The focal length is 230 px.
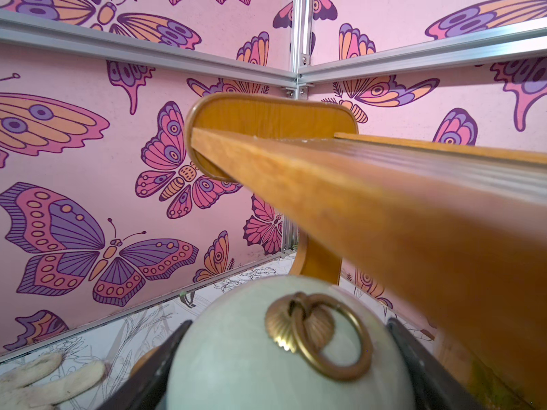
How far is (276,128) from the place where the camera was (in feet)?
0.407

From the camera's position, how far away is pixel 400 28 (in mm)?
360

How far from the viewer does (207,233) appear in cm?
53.3

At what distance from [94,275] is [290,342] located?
492 millimetres

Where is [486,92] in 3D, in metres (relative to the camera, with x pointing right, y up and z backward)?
(0.285, 0.139, -0.285)

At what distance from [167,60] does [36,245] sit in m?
0.334

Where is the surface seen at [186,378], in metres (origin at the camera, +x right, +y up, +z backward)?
(-0.023, -0.042, -0.063)

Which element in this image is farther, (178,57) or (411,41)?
(178,57)

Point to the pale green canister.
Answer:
[236,355]

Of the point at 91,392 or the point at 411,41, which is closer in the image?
the point at 91,392

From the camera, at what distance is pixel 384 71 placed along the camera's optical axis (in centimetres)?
35.7

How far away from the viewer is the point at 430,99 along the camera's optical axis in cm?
33.9

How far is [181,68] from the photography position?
0.397m

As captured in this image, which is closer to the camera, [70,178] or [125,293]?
[70,178]

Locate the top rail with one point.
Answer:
(357,199)

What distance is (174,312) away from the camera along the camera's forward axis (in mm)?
407

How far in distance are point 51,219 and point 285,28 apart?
1.811ft

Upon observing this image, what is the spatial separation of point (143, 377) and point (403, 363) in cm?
8.0

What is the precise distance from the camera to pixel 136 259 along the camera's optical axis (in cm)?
46.2
